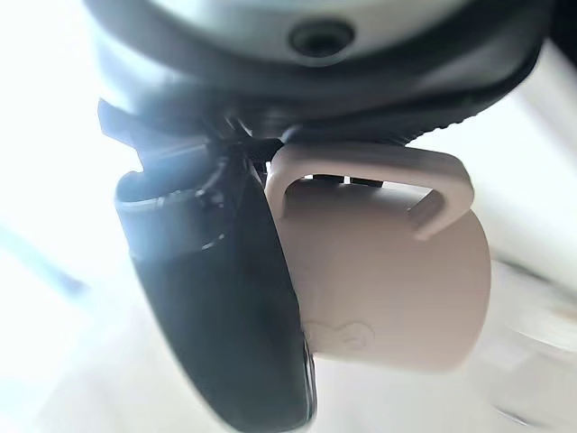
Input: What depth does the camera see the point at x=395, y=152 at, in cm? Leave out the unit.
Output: 6.9
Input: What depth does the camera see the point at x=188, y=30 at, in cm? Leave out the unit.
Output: 4.1
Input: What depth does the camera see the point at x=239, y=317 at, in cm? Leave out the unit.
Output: 6.1
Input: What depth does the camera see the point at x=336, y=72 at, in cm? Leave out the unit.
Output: 4.7
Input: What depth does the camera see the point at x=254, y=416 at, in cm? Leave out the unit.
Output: 7.0
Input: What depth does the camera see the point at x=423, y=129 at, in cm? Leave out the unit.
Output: 6.3
